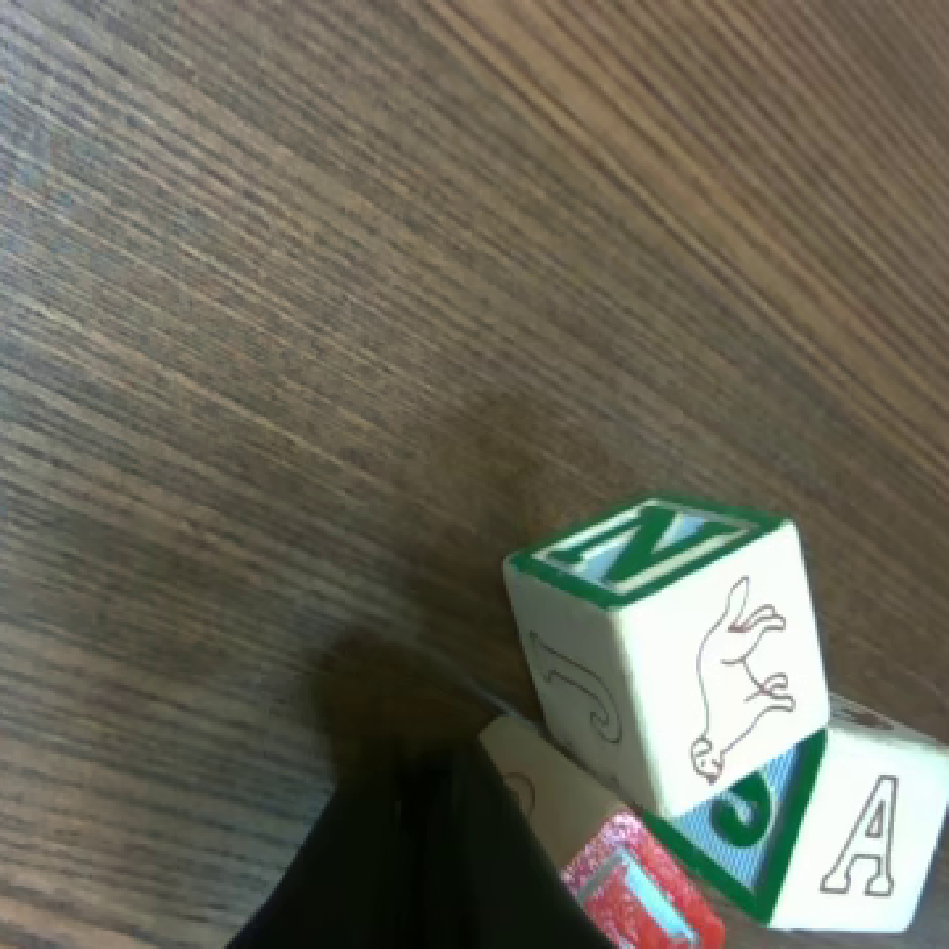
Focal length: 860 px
**What's the actual width across the animal cube located at [660, 597]?
A: 2.7 centimeters B: 3.9 centimeters**
B

